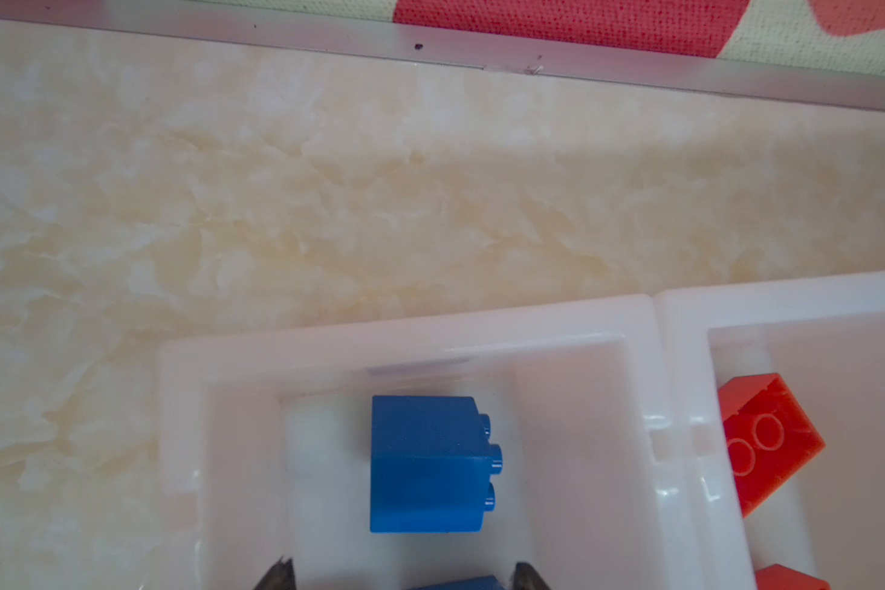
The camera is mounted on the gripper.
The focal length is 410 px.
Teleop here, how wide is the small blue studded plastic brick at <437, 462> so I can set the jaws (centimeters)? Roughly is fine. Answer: 4
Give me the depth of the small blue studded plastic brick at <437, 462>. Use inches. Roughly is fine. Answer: 4
